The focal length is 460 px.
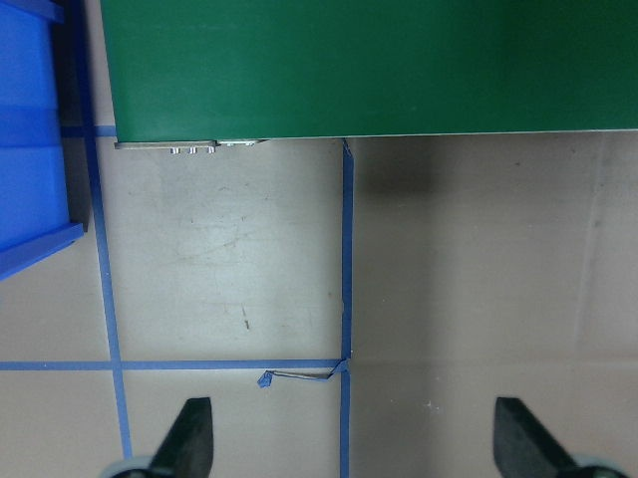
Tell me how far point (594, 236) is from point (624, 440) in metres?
0.24

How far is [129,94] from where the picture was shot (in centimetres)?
35.0

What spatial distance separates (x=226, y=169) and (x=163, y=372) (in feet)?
0.74

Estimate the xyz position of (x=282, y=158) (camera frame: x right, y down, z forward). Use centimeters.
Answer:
(-3.7, -7.7, 43.4)

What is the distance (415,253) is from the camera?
1.501 ft

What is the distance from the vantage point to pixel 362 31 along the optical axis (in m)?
0.34

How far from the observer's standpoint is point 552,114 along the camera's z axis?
35.6cm

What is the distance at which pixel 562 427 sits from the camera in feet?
1.66

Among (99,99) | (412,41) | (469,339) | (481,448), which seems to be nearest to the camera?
(412,41)

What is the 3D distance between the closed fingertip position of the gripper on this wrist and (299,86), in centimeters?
25.9

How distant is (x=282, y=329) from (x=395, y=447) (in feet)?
0.61

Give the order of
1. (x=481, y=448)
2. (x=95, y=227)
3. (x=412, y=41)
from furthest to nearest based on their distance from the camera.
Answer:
(x=481, y=448)
(x=95, y=227)
(x=412, y=41)

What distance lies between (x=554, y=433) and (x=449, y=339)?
0.17m

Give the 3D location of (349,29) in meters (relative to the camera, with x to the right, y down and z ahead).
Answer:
(0.020, -0.156, 0.341)

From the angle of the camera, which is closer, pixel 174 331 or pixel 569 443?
pixel 174 331

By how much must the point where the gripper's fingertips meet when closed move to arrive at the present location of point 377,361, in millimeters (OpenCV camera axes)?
(46, 70, 324)

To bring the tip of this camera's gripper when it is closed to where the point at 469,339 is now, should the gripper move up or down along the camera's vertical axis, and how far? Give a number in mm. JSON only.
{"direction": "down", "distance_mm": 44}

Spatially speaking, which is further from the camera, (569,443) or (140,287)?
(569,443)

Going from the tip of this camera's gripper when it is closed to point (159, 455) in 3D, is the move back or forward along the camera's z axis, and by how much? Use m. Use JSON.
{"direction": "back", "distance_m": 0.049}

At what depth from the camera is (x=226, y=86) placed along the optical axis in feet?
1.15

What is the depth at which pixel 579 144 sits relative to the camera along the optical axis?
17.12 inches

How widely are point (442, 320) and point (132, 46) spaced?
14.63 inches

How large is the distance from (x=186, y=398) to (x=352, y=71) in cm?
37.0

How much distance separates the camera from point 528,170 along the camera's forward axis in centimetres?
44.0

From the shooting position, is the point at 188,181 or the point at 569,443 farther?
the point at 569,443

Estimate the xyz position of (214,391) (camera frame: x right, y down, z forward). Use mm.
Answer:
(-113, 161, 491)

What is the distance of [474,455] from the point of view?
513 millimetres
